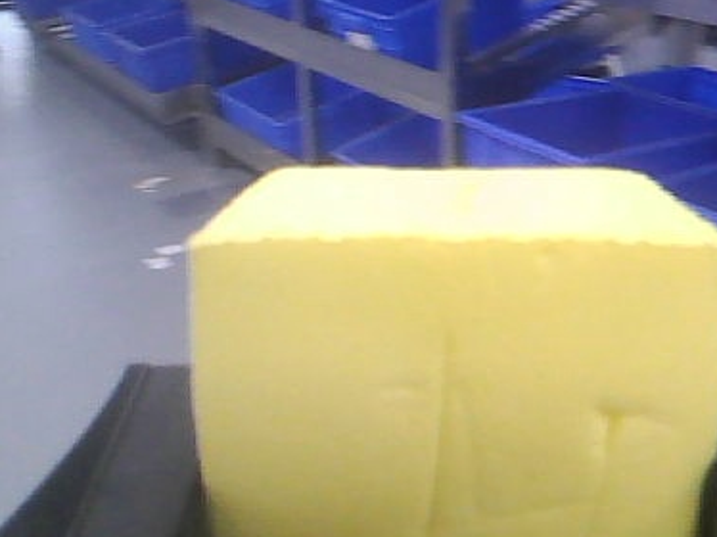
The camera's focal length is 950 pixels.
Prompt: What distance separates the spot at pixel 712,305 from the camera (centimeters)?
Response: 9 cm

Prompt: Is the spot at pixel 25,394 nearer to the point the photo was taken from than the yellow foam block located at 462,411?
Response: no

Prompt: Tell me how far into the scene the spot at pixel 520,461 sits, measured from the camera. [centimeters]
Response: 9 cm

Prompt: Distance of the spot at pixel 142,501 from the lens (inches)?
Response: 4 in

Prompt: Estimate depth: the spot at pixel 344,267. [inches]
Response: 3 in

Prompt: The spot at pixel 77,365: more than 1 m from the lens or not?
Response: yes

